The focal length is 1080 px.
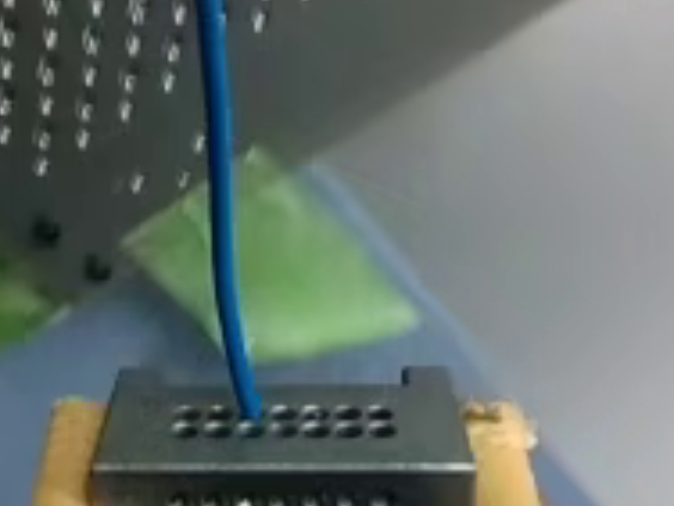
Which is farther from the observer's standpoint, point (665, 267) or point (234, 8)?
point (665, 267)

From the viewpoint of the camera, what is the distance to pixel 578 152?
1.504 ft

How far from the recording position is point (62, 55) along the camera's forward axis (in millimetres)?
372

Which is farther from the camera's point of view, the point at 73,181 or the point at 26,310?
the point at 26,310

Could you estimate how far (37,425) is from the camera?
49.9 centimetres

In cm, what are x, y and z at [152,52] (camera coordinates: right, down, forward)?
(-6.5, -7.1, 37.9)

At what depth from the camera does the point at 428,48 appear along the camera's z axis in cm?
40.4

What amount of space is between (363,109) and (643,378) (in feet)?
0.826

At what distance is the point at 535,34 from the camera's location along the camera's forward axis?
0.413m

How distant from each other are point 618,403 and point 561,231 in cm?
14.2

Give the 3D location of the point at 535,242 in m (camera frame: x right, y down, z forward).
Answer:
(0.089, -0.005, 0.490)

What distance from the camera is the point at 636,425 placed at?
603 millimetres

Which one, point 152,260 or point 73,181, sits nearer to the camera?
point 73,181

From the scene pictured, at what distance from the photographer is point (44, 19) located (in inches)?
14.23

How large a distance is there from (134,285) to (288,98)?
109mm

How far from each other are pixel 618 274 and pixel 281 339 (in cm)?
17.1

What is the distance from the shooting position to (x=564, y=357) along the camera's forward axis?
1.806 feet
